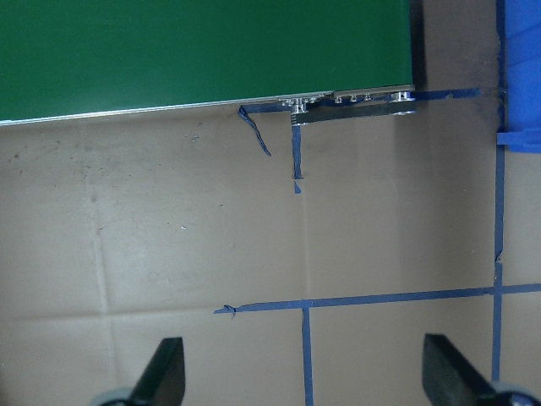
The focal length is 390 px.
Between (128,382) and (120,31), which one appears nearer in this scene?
(120,31)

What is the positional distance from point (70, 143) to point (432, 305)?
477 millimetres

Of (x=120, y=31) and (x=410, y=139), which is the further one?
(x=410, y=139)

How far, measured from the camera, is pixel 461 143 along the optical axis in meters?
0.46

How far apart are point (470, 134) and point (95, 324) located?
50.8 cm

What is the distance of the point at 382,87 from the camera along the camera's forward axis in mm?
377

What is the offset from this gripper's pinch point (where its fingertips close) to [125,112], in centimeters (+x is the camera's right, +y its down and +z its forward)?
(-15.5, -14.6, 22.3)

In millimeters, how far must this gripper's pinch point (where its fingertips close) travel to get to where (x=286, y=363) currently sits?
369

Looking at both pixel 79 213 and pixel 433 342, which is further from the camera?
pixel 79 213

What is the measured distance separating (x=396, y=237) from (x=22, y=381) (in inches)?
19.98

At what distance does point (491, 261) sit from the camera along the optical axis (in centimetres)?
48.0

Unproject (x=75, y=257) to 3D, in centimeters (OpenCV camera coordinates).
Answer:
(-23.9, 6.6, 47.8)

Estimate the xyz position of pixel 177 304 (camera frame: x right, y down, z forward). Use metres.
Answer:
(-0.117, 0.125, 0.487)

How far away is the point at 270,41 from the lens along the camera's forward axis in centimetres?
37.4

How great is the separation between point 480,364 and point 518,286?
111 millimetres

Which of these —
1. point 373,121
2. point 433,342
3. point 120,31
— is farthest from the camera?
point 373,121

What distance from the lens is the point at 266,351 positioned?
19.54 inches

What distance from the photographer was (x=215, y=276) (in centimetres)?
48.2

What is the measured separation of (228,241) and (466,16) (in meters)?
0.37

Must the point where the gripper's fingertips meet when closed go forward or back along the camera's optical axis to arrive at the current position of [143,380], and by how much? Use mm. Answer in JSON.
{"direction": "back", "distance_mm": 45}

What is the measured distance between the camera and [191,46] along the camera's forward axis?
0.38 m

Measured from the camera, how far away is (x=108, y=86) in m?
0.38

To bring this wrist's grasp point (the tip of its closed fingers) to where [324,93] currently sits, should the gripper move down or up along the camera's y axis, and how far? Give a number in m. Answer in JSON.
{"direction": "up", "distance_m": 0.163}

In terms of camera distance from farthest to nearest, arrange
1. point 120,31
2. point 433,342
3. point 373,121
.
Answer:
1. point 373,121
2. point 120,31
3. point 433,342

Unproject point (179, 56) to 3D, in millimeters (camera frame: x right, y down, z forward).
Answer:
(-89, -141, 376)

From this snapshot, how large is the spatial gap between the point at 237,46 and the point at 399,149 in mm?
217

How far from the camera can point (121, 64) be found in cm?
37.8
